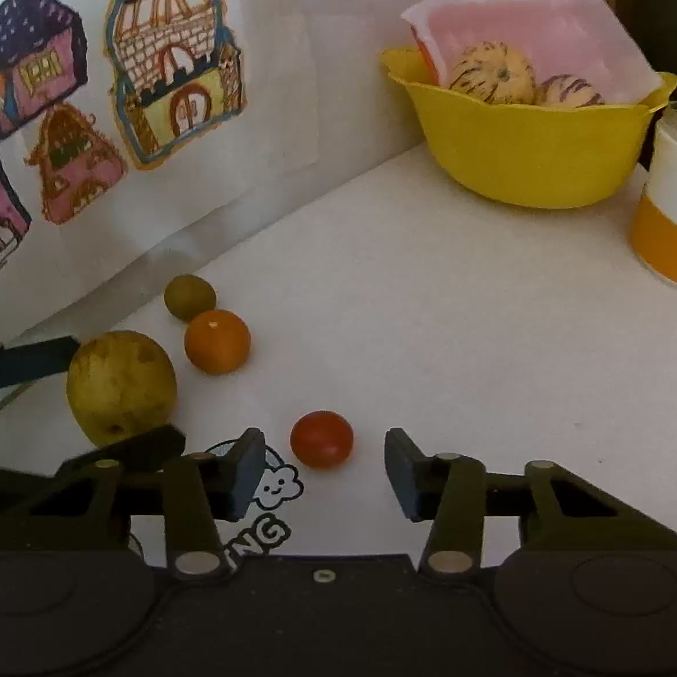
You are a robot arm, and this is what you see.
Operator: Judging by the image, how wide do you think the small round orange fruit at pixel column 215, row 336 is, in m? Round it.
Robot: 0.03 meters
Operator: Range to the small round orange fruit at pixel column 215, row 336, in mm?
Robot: 204 millimeters
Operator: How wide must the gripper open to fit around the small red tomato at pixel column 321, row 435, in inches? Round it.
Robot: 1 inch
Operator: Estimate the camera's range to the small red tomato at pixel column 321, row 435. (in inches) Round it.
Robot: 7 inches
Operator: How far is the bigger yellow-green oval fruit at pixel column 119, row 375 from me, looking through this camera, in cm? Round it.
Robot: 16 centimeters
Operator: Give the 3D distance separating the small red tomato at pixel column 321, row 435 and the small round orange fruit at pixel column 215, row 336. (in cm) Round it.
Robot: 7 centimeters
